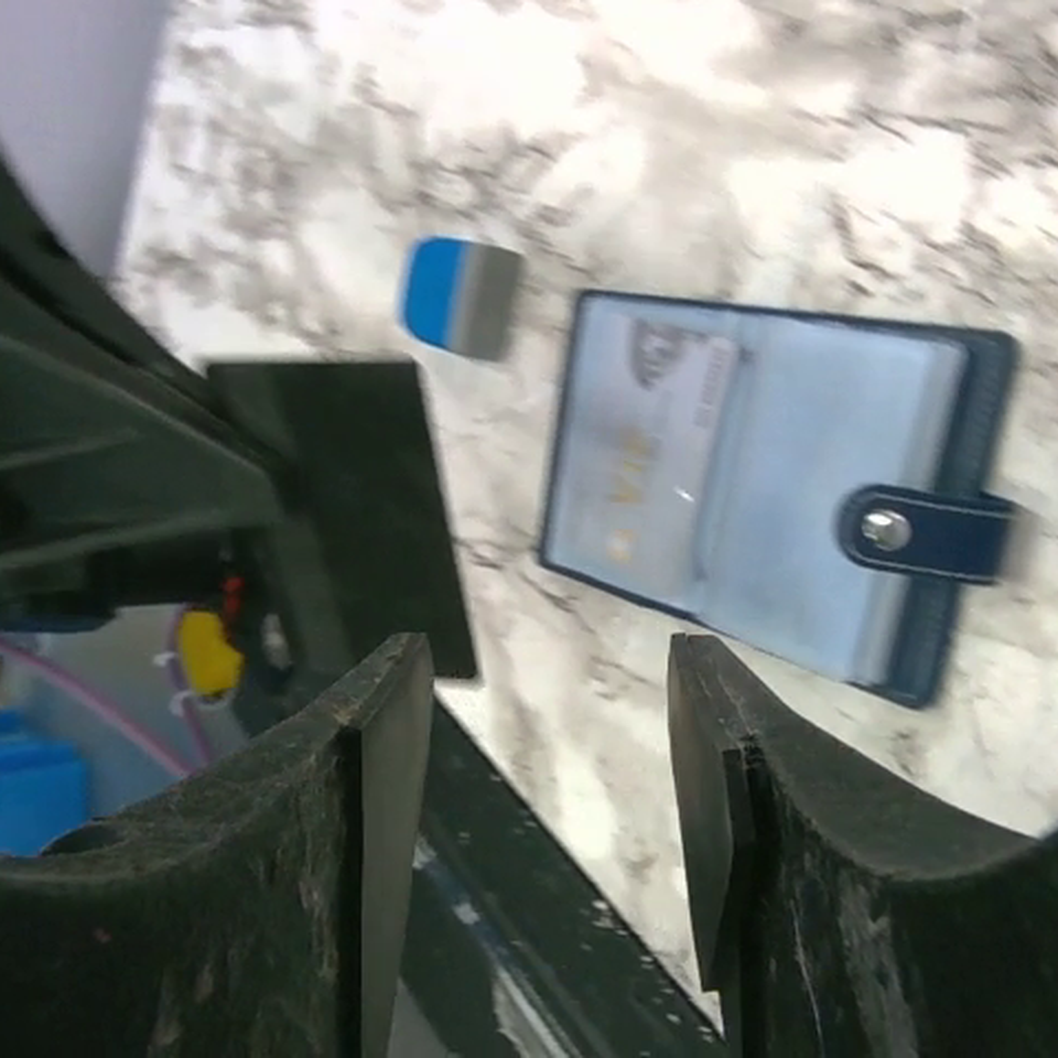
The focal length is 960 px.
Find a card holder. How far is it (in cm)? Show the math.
Position in the image: (772, 446)
Opposite edges: (762, 649), (801, 314)
Size in pixels = sqrt((801 - 762)^2 + (649 - 314)^2) = 337 px
True size ≈ 9.9 cm
Distance from the camera = focal length * true size / size in pixels = 960 * 9.9 / 337 = 28.2 cm
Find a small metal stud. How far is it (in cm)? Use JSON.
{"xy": [882, 523], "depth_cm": 23.7}
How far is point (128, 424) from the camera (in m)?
0.21
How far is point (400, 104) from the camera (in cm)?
42.7
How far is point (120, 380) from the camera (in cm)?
20.5
